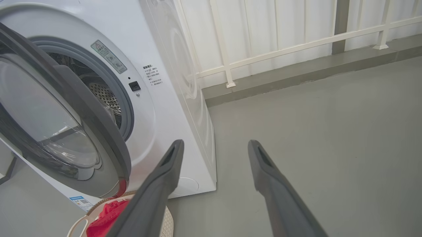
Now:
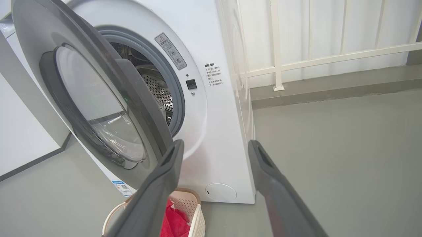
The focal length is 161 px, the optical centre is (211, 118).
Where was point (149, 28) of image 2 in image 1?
[83, 37]
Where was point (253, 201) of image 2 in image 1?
[214, 188]
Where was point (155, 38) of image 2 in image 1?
[91, 45]
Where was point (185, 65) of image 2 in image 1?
[125, 68]
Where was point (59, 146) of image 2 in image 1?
[3, 175]
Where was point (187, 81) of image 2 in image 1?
[130, 84]
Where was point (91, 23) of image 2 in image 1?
[23, 34]
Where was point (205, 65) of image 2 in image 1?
[143, 67]
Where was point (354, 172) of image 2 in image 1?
[295, 147]
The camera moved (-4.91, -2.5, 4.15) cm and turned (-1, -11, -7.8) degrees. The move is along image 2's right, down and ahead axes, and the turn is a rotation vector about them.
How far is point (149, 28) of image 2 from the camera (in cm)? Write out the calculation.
In image 1: (83, 37)
Lens distortion: too large to triangulate
Depth ≈ 31.8 cm
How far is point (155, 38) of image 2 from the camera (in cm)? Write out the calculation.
In image 1: (91, 45)
Lens distortion: too large to triangulate
Depth ≈ 32.6 cm
